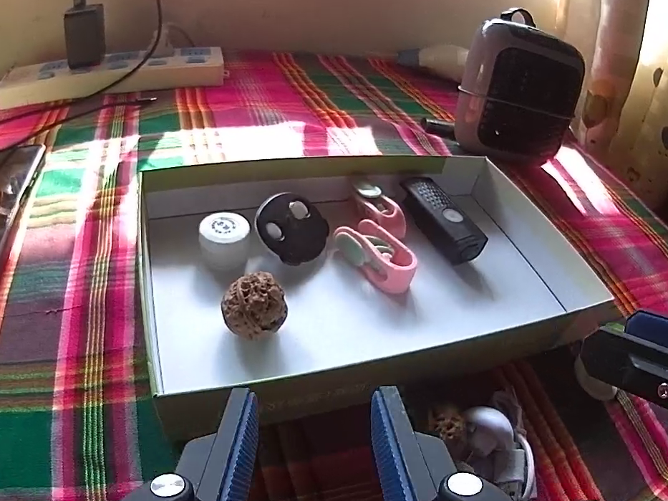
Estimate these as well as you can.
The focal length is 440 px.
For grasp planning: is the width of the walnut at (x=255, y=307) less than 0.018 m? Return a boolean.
False
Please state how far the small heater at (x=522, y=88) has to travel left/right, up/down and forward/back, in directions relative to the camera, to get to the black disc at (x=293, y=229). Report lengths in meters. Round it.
0.19 to the left; 0.14 down; 0.09 back
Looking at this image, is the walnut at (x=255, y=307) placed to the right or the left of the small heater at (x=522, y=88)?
left
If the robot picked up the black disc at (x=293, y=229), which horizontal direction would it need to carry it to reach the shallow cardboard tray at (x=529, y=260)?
right
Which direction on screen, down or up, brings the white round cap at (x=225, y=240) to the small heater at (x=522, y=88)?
up
